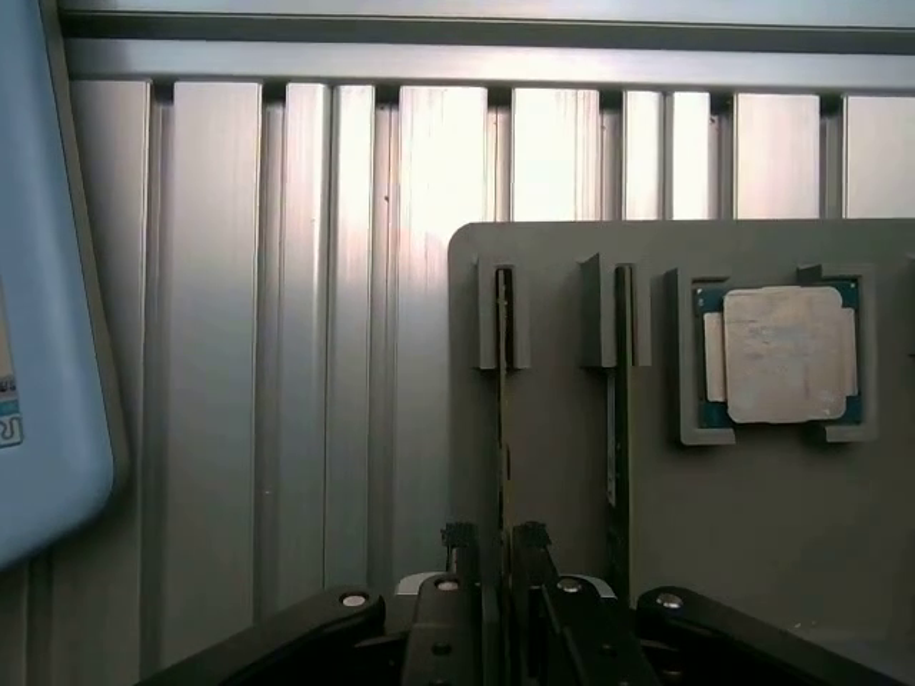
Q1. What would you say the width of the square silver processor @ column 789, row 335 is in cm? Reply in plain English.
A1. Edge to edge, the square silver processor @ column 789, row 335 spans 4.3cm.

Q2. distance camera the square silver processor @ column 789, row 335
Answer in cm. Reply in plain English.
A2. The square silver processor @ column 789, row 335 lies at roughly 17.7cm from the camera.

